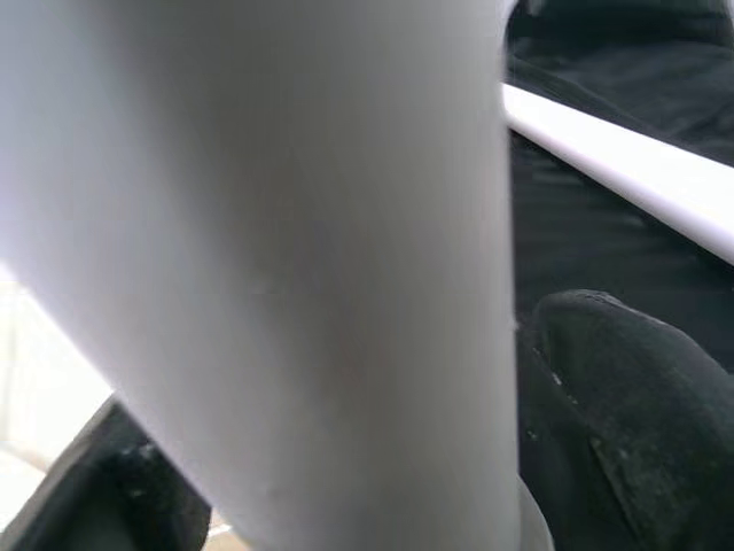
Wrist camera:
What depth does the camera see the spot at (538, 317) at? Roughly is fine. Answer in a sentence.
The camera's distance to the spot at (538, 317) comes out to 79 mm.
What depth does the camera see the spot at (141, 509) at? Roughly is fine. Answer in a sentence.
The camera's distance to the spot at (141, 509) comes out to 64 mm.
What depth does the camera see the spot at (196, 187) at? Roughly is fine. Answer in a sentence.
The camera's distance to the spot at (196, 187) comes out to 46 mm.
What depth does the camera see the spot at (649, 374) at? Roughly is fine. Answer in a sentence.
The camera's distance to the spot at (649, 374) comes out to 61 mm.
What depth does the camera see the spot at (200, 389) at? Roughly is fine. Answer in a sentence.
The camera's distance to the spot at (200, 389) comes out to 52 mm.
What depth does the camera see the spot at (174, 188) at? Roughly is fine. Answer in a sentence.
The camera's distance to the spot at (174, 188) comes out to 50 mm.
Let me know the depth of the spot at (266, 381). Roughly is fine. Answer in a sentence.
Judging by eye, the spot at (266, 381) is 50 mm from the camera.
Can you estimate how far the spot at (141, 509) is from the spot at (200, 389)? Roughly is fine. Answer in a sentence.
A string stretched from the spot at (200, 389) to the spot at (141, 509) would measure 26 mm.
